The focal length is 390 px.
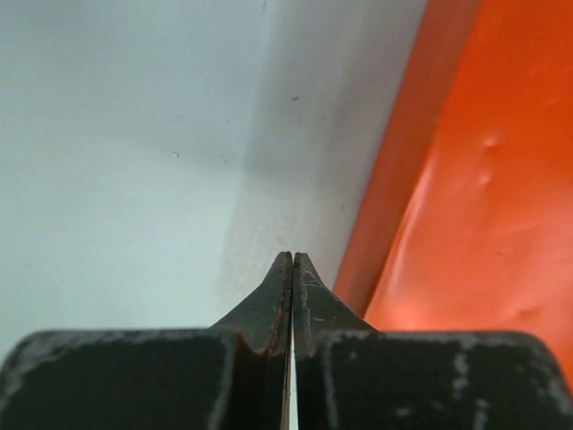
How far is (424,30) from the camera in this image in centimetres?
16.0

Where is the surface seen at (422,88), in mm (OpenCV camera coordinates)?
(59, -56, 166)

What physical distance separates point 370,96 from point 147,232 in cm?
12.5

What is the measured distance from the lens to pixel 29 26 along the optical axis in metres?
0.163

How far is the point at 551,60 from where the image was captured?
16.0 centimetres

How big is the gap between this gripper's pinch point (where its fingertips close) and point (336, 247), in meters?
0.050

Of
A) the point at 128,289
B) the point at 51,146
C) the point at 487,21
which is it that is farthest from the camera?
the point at 128,289

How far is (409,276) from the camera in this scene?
0.188 m

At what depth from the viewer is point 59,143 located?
17.9 cm

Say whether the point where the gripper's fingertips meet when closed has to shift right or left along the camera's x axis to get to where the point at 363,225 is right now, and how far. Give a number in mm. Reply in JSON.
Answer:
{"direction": "right", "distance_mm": 35}

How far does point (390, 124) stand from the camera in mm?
172

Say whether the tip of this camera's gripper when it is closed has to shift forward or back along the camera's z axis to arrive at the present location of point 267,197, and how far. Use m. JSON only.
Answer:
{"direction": "forward", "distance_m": 0.037}

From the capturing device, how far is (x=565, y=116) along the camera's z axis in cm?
16.6

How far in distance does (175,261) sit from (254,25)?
0.387 feet

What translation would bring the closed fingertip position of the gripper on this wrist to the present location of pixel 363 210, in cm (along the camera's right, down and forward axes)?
(3.5, -2.0, 3.7)

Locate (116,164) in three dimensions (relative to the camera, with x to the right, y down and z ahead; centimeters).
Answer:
(-7.9, -2.4, 18.2)

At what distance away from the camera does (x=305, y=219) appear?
0.190m

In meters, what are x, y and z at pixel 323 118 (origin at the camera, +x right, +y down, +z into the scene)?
(0.017, -0.043, 0.173)

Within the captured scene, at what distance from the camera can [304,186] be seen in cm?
18.4

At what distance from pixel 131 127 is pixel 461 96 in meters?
0.148

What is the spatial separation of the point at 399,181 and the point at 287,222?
5.7cm

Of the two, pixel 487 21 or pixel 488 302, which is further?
pixel 488 302

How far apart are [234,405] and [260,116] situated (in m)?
0.151

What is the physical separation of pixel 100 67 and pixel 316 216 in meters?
0.117

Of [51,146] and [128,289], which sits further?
[128,289]

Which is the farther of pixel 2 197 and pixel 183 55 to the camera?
pixel 2 197

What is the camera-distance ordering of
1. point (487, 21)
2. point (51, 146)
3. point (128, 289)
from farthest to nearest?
point (128, 289) > point (51, 146) > point (487, 21)
